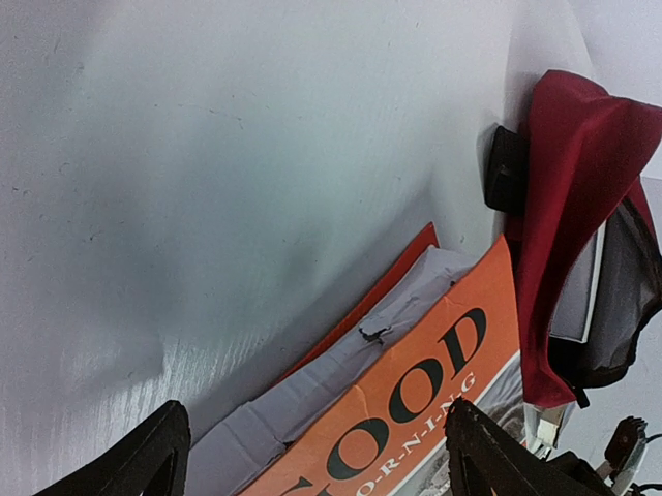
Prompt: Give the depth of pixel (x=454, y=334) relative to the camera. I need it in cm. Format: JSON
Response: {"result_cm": 14}

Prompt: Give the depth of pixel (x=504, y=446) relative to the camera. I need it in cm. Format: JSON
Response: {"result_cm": 6}

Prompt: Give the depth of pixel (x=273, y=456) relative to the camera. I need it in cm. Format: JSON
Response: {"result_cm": 10}

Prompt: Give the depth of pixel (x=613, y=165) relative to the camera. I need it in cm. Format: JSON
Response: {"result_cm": 16}

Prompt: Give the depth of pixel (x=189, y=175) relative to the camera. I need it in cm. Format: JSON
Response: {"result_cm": 10}

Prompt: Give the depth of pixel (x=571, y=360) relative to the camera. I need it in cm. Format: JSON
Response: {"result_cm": 29}

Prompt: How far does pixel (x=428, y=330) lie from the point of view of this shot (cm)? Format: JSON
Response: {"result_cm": 13}

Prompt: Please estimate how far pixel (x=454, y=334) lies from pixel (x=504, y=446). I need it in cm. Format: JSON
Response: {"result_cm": 8}

